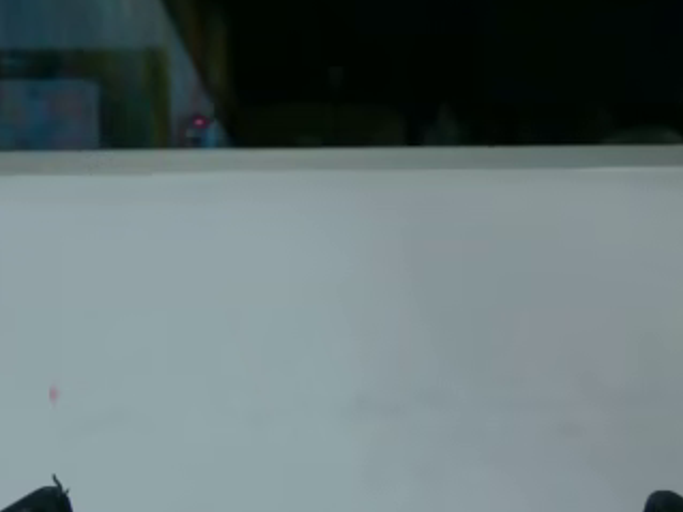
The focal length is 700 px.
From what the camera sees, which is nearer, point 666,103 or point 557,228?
point 557,228

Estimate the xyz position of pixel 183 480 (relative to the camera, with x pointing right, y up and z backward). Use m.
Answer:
(-0.148, -0.210, -0.642)

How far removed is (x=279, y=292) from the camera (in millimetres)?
618

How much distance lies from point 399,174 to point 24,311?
348 millimetres

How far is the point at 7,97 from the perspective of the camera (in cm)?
64.2

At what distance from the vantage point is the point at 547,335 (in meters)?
0.637

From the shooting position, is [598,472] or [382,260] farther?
[598,472]

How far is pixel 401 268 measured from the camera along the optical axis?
0.620 meters

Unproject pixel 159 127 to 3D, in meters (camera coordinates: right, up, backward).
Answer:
(-0.168, 0.118, -0.651)

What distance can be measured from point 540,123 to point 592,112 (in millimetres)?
50

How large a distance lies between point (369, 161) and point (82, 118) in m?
0.267

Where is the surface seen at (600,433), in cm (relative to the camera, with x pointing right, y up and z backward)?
(24.9, -17.1, -65.6)

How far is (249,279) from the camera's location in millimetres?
614

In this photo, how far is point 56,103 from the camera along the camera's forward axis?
25.35 inches

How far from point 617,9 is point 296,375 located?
44.9 centimetres

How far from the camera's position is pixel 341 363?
631 mm

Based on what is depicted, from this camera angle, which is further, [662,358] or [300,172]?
[662,358]

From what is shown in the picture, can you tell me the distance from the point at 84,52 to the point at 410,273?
0.355 metres

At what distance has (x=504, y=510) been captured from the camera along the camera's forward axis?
0.662 meters

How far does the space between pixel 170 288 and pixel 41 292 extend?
0.363 ft

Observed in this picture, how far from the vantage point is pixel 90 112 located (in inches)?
25.45
